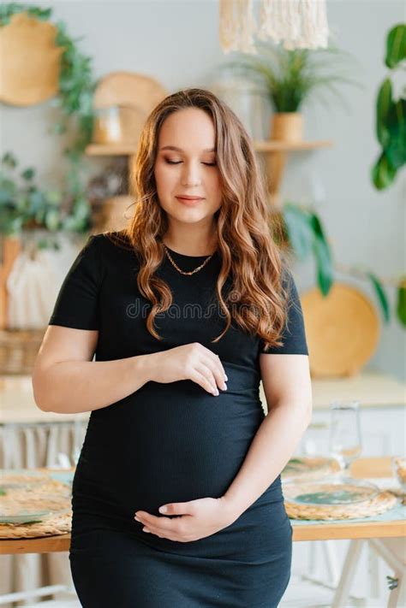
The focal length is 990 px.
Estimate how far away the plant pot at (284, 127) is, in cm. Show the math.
Edges: (270, 128), (302, 128)
Actual size ≈ 12.6 cm
Size in the image = 302 - 270 = 32 px
Depth = focal length * actual size / size in the image = 990 * 12.6 / 32 = 389.8 cm
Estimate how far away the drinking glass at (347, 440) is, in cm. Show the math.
Edges: (346, 403), (345, 470)
Actual size ≈ 13.5 cm
Size in the image = sqrt((346 - 345)^2 + (470 - 403)^2) = 67 px
Depth = focal length * actual size / size in the image = 990 * 13.5 / 67 = 199.5 cm
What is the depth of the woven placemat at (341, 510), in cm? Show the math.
Edges: (287, 514), (397, 502)
Actual size ≈ 21.3 cm
Size in the image = sqrt((397 - 287)^2 + (514 - 502)^2) = 111 px
Depth = focal length * actual size / size in the image = 990 * 21.3 / 111 = 190.0 cm
